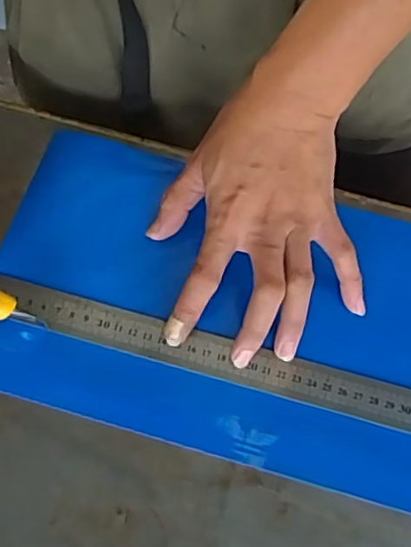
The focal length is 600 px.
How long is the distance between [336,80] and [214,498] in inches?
10.13

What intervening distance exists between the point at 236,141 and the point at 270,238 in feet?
0.213

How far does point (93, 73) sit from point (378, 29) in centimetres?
22.6

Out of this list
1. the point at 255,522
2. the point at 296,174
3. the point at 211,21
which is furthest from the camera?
the point at 211,21

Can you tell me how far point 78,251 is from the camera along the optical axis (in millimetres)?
415

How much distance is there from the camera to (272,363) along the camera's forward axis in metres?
0.387

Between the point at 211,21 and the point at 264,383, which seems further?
the point at 211,21

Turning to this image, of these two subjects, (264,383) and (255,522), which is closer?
(255,522)

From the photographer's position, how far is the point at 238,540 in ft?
1.120

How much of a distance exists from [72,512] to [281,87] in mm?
279

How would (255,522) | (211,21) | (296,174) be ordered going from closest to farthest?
(255,522) < (296,174) < (211,21)

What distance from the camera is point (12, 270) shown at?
0.402 metres

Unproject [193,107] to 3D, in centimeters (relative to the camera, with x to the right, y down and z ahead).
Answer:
(-1.0, -13.8, 49.7)

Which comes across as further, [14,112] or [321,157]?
[14,112]

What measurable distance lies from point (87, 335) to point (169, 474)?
10.3 cm

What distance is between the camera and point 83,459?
1.163ft

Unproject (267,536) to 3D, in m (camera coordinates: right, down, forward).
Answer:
(0.035, 0.151, 0.344)

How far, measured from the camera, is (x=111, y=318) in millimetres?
392

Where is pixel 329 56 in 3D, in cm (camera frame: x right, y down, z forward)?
(7.1, -12.5, 34.6)

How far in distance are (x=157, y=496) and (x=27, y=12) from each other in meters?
0.353

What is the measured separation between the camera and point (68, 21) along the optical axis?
435mm

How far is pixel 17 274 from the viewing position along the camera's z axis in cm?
40.2

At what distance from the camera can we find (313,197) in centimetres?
39.0
